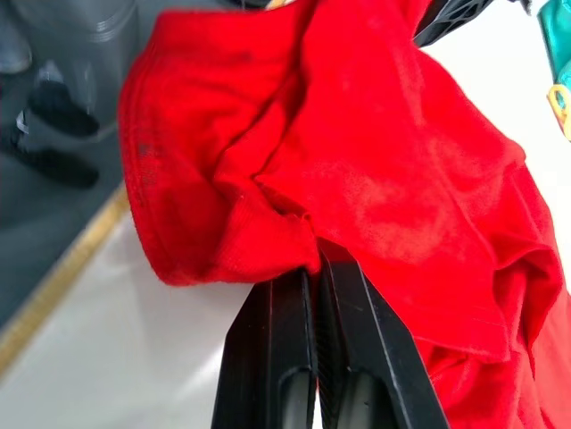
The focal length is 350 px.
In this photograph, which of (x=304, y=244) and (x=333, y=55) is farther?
(x=333, y=55)

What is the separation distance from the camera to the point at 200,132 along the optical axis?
100mm

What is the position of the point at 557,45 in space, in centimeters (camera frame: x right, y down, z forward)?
(30.3, -18.7, 39.0)

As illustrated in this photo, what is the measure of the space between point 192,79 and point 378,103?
0.062 meters

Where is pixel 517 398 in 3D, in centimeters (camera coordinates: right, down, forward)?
(8.6, 6.9, 13.0)

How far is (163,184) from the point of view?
3.53 inches

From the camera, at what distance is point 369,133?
11.7cm

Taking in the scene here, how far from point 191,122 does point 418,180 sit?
0.267 feet

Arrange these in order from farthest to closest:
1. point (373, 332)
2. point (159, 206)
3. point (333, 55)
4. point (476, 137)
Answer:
point (476, 137)
point (333, 55)
point (159, 206)
point (373, 332)

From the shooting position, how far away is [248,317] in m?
0.065

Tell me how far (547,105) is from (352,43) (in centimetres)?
36.1

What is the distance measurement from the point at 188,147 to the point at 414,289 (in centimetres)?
8.7

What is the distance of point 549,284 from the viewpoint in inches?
6.50

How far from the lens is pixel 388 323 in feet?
0.213

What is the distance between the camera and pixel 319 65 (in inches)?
4.45

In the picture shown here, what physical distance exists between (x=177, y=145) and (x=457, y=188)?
0.390 ft

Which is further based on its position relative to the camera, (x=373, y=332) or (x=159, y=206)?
(x=159, y=206)

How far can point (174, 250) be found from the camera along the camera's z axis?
3.26 inches

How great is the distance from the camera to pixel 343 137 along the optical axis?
111mm

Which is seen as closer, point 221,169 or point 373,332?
point 373,332

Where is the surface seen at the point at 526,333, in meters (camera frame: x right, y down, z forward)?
(0.114, 0.057, 0.165)

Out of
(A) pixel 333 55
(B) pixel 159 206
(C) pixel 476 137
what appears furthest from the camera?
(C) pixel 476 137

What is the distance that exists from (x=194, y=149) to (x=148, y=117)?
0.60 inches
